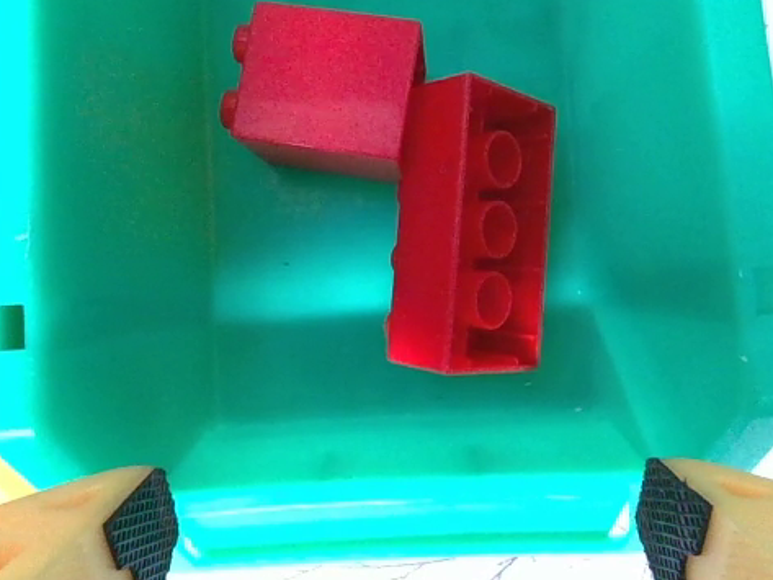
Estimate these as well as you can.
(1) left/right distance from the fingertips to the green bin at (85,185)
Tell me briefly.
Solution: Roughly 5.6 cm to the left.
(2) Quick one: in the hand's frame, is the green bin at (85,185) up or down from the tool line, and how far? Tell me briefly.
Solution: It's 3.5 cm up.
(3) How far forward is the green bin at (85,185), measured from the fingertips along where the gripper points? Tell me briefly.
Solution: The green bin at (85,185): 3.7 cm.
